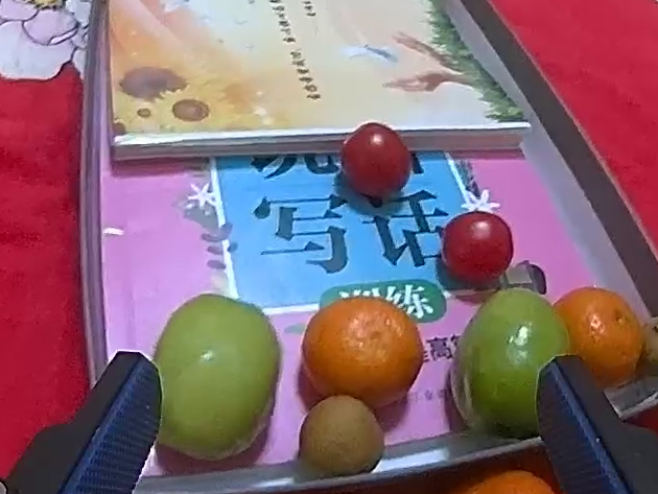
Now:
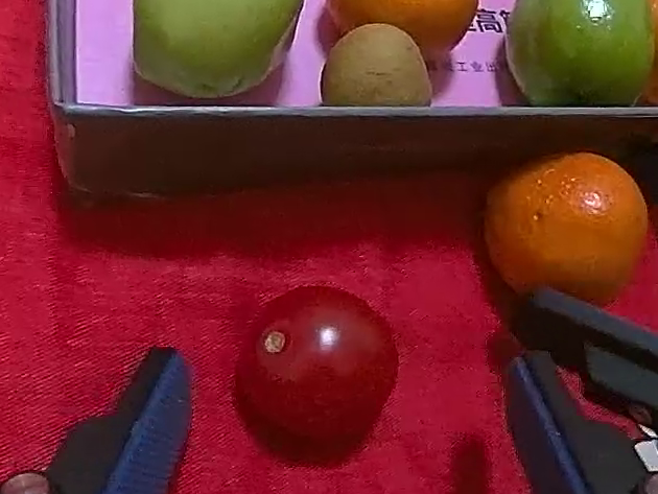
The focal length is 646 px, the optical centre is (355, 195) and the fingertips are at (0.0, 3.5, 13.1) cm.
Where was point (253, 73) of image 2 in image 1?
[245, 439]
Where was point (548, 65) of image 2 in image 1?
[479, 407]
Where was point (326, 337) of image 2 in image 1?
out of view
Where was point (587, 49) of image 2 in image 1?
[509, 394]
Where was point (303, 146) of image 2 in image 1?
out of view
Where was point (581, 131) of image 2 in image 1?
[503, 458]
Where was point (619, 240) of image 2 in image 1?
out of view
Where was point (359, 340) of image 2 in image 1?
out of view
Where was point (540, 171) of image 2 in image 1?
out of view
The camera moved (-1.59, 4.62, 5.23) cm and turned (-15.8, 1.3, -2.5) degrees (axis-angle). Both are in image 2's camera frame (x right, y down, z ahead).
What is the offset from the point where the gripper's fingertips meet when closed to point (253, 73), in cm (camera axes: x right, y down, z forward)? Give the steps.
Same point in image 1: (245, 439)
Lens distortion: too large to triangulate
Depth by eye ≈ 13.3 cm
Right of the camera = (x - centre x) × depth / focal length = (253 - 355) × 13.3 / 646 = -2.1 cm
Down from the camera = (y - centre y) × depth / focal length = (73 - 195) × 13.3 / 646 = -2.5 cm
From the fingertips = (right, down, depth) - fingertips = (-2.1, -2.5, 13.3) - (0.0, 3.5, 13.1) = (-2.1, -6.0, 0.2) cm
Would the fingertips close on that exact spot? no
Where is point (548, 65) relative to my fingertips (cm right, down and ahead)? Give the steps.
Same point in image 1: (479, 407)
Lens distortion: too large to triangulate
Depth by eye ≈ 15.6 cm
Right of the camera ≈ 4.9 cm
Down from the camera ≈ -3.3 cm
From the fingertips = (right, down, depth) - fingertips = (4.9, -3.3, 15.6) - (0.0, 3.5, 13.1) = (4.9, -6.8, 2.5) cm
Would the fingertips close on that exact spot? no
